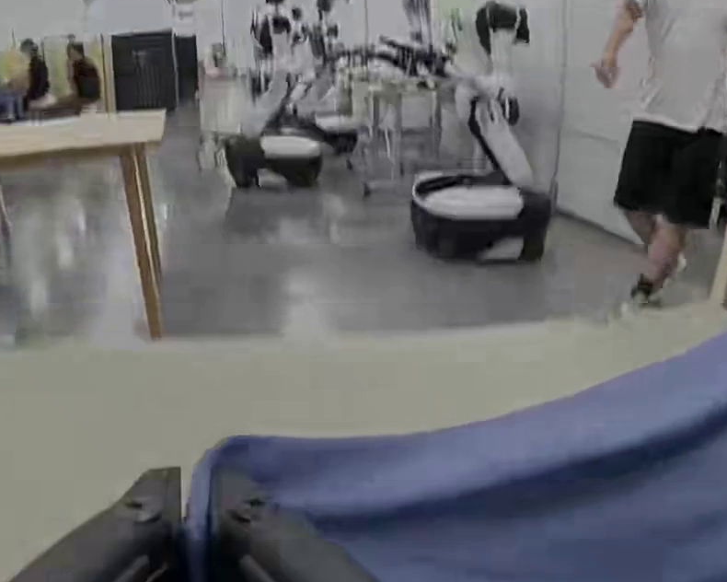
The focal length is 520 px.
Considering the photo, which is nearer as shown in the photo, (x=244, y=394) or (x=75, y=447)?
(x=75, y=447)

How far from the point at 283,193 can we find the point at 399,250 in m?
1.27

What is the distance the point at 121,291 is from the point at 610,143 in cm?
285.3

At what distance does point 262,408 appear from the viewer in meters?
0.82

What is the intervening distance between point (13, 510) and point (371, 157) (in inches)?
172.16

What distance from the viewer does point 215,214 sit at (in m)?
3.24

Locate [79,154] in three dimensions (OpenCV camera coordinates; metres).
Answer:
(-0.851, -0.421, 1.388)

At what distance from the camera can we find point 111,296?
2.13 meters

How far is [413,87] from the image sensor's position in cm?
367.7

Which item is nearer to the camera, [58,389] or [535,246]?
[58,389]

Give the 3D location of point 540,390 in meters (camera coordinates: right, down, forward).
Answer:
(0.327, 0.178, 0.928)

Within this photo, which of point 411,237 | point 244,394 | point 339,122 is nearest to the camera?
point 244,394

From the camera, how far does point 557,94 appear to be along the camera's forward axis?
3223mm

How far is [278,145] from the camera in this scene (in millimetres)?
3555

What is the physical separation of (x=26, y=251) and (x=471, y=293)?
238.0 centimetres

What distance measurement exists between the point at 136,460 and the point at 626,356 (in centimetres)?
95.3

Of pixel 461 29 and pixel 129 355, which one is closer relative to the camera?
pixel 129 355

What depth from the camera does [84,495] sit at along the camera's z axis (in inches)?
23.27

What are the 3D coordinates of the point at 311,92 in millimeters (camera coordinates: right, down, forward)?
(-427, -1866, 4720)

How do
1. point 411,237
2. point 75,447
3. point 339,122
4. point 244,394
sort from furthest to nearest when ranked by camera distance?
point 339,122
point 411,237
point 244,394
point 75,447

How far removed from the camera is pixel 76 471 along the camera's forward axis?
0.63m

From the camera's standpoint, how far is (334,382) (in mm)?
908

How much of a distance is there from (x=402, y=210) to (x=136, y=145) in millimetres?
2163
